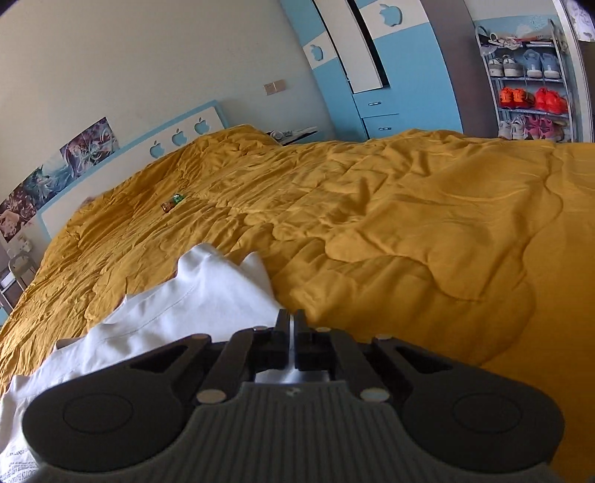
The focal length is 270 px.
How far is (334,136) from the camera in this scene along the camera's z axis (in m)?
2.188

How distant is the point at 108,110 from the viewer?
1433 mm

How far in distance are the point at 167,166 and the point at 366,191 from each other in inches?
57.41

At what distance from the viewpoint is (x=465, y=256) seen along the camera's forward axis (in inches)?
5.43

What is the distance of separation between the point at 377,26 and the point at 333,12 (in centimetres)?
37.5

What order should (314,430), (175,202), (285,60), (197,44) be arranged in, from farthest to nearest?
(285,60), (197,44), (175,202), (314,430)

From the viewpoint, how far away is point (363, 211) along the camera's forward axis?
299 millimetres

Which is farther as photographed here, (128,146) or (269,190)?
(128,146)

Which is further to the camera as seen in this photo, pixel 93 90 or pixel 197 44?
pixel 197 44

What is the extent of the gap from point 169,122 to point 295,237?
1807 mm

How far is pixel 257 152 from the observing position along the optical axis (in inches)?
50.23

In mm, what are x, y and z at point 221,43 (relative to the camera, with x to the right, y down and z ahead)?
(-537, -1541, 1605)

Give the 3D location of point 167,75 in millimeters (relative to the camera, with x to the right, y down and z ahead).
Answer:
(-889, -1229, 1535)

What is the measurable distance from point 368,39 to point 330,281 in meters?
1.679

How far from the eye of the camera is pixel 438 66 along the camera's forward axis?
3.368ft

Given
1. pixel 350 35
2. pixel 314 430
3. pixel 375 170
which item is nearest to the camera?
pixel 314 430

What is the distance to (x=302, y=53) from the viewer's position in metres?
1.871

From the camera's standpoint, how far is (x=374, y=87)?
1.453 metres

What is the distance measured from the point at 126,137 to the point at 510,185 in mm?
2052

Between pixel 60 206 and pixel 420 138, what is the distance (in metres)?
2.123

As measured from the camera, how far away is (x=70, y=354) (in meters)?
0.232

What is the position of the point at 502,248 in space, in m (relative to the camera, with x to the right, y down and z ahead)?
(0.122, 0.000, 0.128)

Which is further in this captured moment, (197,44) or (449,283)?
(197,44)
